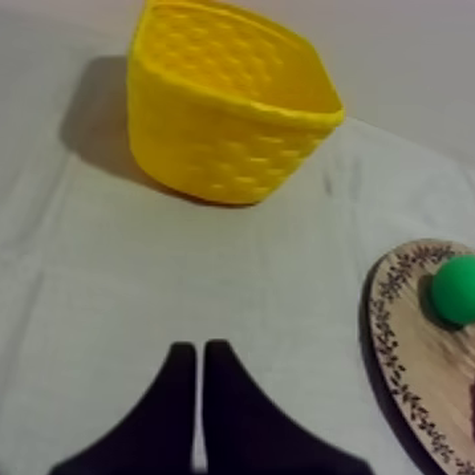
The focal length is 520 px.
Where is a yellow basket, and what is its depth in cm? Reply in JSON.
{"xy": [235, 106], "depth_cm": 36.9}
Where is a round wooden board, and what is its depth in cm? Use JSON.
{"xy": [435, 358], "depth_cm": 40.6}
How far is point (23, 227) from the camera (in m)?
0.376
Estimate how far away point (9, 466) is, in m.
0.253
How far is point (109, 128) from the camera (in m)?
0.495
